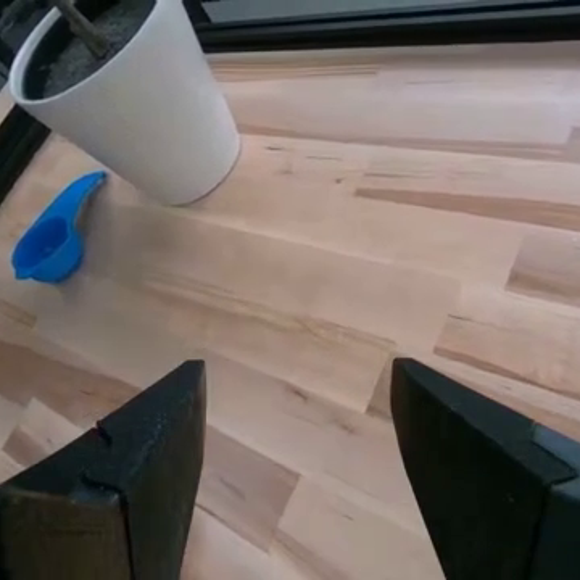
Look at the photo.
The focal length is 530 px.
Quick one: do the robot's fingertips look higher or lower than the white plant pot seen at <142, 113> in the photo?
lower
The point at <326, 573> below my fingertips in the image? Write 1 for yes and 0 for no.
1
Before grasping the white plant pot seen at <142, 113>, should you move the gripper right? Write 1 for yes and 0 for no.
0
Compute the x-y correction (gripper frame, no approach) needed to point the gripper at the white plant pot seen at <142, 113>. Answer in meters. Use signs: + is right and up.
(-0.084, 0.045)
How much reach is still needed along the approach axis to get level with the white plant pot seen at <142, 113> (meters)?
0.266
